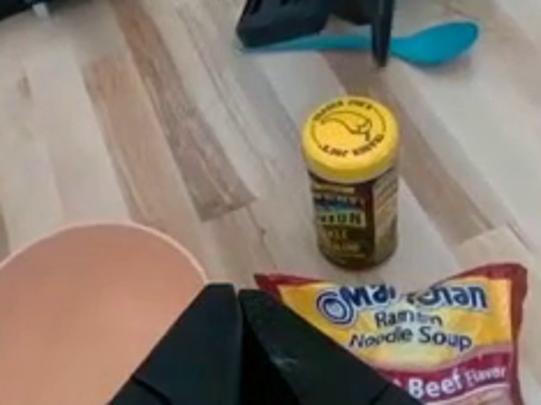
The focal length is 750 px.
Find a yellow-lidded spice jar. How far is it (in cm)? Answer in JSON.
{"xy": [350, 133], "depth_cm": 38.2}
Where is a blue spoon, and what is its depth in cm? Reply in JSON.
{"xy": [438, 45], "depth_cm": 53.4}
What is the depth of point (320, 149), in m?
0.38
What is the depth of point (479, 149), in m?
0.48
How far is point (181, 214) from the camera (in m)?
0.51
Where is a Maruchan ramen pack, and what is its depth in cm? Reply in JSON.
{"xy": [433, 336], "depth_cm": 36.1}
